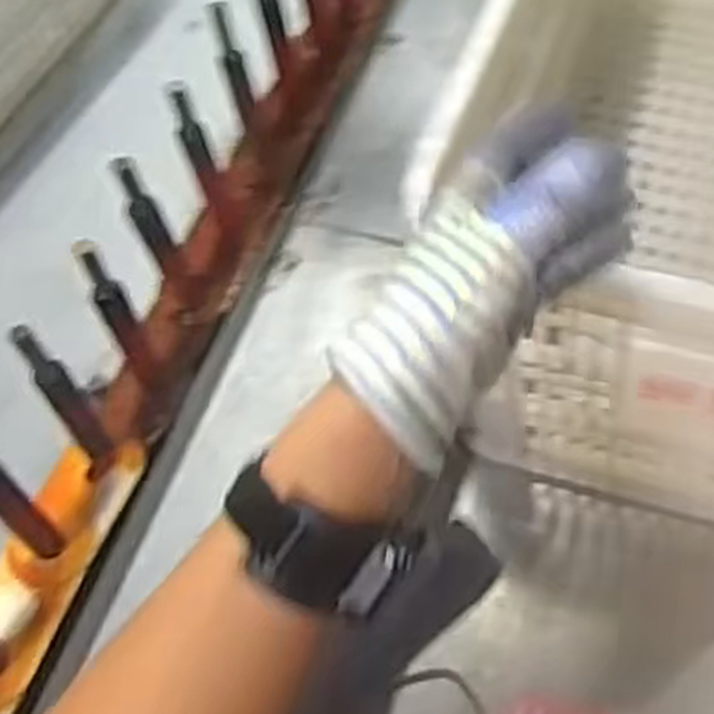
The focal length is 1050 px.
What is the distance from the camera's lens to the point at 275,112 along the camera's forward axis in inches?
27.24

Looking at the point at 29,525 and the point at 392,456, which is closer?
the point at 392,456

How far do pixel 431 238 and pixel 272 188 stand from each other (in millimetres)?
292

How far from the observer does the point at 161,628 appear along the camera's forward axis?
0.394 metres

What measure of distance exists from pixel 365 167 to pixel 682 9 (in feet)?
1.369

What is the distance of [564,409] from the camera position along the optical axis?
673 millimetres

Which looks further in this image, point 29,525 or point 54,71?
point 54,71

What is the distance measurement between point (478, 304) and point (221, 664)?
0.515 ft

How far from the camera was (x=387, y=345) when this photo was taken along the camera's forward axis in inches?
15.19

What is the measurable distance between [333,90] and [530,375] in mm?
240

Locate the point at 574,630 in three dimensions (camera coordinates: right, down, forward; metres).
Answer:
(0.145, 0.179, 0.707)

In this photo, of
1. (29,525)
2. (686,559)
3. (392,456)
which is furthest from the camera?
(686,559)

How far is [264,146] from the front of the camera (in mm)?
681

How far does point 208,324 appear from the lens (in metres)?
0.628

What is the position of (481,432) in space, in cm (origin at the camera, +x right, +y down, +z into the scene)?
(9.3, 5.5, 77.5)

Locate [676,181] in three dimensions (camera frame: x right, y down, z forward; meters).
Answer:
(0.271, -0.148, 0.856)

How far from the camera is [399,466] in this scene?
1.316 ft

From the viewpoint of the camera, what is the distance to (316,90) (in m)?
0.706

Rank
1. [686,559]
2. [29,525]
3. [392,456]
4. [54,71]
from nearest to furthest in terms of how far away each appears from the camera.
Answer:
[392,456] < [29,525] < [686,559] < [54,71]

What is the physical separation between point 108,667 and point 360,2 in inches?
19.71

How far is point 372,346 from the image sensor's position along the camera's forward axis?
389 mm

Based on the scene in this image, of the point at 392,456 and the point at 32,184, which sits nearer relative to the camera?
the point at 392,456

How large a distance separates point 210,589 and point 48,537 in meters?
0.177
